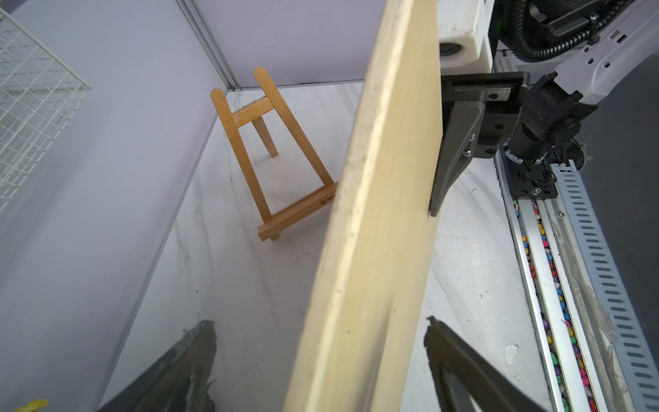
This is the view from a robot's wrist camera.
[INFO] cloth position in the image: Cloth not found
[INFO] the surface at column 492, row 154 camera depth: 212mm
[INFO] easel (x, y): column 300, row 212
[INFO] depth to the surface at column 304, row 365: 57mm
